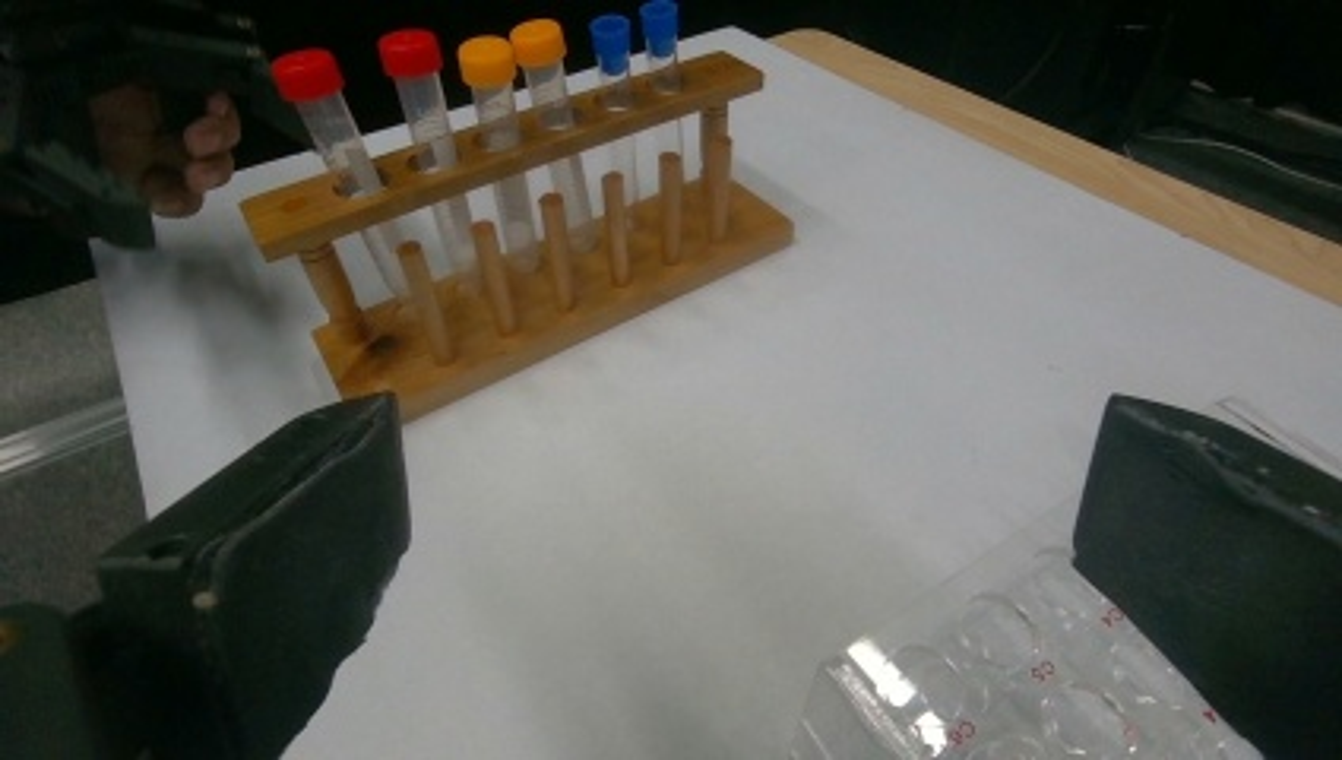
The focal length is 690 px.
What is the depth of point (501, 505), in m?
0.267
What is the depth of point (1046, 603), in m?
0.164
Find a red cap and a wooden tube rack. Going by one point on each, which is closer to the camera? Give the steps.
Red cap: pixel (305, 71), depth ≈ 23.9 cm
Wooden tube rack: pixel (425, 346), depth ≈ 30.9 cm
Comparison: 23.9 < 30.9
Answer: red cap
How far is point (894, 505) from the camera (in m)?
0.263
